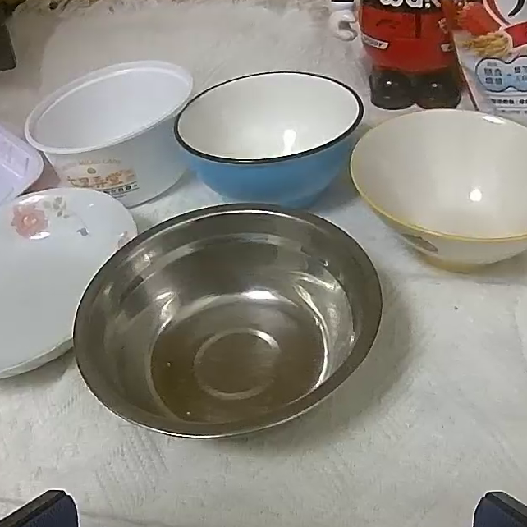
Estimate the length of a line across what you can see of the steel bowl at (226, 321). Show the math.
Physical size ≈ 17.3 cm
Edges: (76, 352), (380, 288)
Size in the image = √((380 − 76)² + (352 − 288)²) = 311 px
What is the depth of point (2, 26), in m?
0.51
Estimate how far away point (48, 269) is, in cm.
44.6
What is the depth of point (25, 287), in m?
0.44
